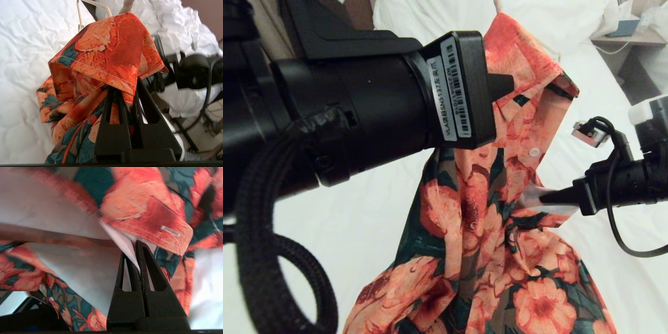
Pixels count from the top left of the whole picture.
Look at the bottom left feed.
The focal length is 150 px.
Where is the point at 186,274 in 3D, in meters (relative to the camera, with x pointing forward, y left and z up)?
(0.198, -0.104, -0.034)

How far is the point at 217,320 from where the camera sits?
18.2 centimetres

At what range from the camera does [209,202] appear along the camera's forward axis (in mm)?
187

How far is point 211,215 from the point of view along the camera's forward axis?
0.186 meters

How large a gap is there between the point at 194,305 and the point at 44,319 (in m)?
0.404

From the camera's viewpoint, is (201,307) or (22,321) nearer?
(201,307)

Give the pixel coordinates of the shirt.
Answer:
(160, 220)

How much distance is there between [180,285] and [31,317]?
39.5cm

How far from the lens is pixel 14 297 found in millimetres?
498

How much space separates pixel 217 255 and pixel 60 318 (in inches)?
18.06

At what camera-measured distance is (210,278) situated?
0.182m

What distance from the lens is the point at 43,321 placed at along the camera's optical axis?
0.429m

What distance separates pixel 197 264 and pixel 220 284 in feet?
0.120

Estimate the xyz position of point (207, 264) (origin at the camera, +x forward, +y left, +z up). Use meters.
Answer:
(0.185, -0.126, -0.019)

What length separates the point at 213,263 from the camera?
181mm

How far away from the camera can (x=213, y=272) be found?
180mm

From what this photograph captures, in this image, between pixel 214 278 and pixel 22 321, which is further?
pixel 22 321
